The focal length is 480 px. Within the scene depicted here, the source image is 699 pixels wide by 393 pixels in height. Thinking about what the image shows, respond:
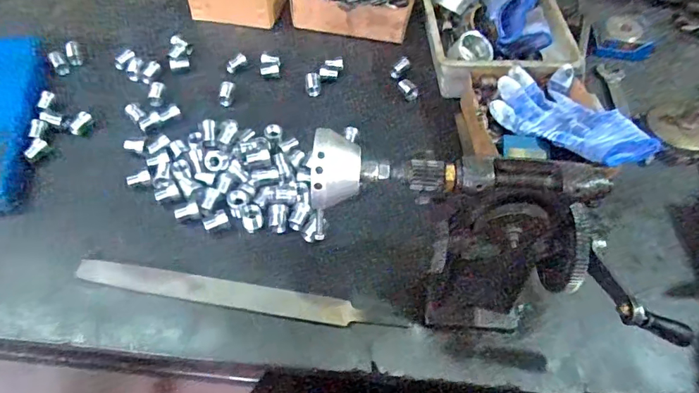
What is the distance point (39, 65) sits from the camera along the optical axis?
57.7 cm

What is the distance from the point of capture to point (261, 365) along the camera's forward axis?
41.7cm

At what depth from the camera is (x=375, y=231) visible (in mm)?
454

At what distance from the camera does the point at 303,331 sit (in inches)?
16.70

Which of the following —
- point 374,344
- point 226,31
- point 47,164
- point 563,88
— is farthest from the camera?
point 226,31

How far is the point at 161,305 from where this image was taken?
1.388 ft

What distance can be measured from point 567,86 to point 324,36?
32.4 cm

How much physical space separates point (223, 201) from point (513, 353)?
1.018ft

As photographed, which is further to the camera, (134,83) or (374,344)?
(134,83)

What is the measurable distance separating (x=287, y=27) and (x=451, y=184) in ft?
1.476

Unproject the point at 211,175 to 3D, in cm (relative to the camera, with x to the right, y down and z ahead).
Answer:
(-14.2, -2.1, 48.9)

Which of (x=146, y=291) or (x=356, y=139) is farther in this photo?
(x=356, y=139)

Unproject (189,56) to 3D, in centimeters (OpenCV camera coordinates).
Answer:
(-20.6, -18.0, 61.4)

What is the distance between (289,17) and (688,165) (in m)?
0.539

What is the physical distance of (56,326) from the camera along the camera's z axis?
42.2 cm

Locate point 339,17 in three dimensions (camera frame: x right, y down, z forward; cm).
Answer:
(-1.3, -24.9, 66.0)

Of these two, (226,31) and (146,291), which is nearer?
(146,291)

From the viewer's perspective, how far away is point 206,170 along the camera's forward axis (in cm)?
49.0

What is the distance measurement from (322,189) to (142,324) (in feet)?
0.757

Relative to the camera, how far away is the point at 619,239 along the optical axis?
0.526 m

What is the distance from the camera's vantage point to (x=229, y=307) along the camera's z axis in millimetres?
432

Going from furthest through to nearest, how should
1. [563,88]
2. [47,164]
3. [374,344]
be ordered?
1. [563,88]
2. [47,164]
3. [374,344]
